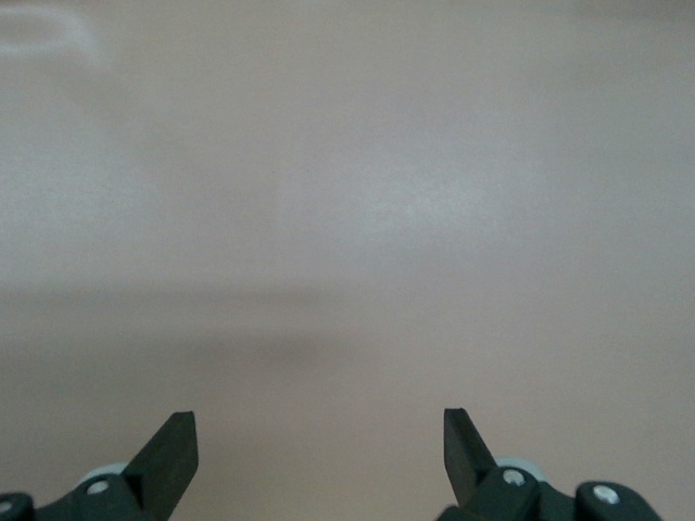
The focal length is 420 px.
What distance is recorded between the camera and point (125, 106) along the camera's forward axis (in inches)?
24.89

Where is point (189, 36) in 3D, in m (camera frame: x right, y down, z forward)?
(-0.241, -0.339, 0.624)

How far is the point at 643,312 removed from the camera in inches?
25.17

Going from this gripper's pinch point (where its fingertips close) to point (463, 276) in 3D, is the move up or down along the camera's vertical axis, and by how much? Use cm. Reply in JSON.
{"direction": "up", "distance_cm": 3.8}

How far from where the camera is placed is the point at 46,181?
64.1cm

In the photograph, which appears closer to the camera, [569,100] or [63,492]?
[569,100]

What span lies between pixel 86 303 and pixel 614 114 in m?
0.856

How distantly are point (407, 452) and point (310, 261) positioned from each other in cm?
33.8

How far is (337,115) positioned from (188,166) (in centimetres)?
23.8

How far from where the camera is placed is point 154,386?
2.158 feet

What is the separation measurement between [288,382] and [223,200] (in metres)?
0.299

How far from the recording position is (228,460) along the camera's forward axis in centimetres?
66.4

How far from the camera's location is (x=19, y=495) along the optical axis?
0.100 metres

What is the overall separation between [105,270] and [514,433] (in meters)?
0.686

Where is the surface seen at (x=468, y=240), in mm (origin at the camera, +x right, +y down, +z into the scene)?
(180, -33, 638)

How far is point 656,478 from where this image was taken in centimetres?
65.6

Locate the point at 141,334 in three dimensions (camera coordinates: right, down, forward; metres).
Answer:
(-0.326, 0.114, 0.653)

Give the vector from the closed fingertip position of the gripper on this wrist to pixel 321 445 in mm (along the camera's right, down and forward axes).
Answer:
(-33, 230, 498)

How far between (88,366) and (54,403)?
0.271 ft

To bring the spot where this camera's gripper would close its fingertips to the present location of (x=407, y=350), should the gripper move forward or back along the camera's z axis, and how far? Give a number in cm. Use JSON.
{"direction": "forward", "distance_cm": 48.6}

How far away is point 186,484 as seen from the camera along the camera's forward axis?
0.466ft

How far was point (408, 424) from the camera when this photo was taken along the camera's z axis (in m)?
0.657

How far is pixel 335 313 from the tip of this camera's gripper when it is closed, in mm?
484

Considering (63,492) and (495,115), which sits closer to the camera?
(495,115)
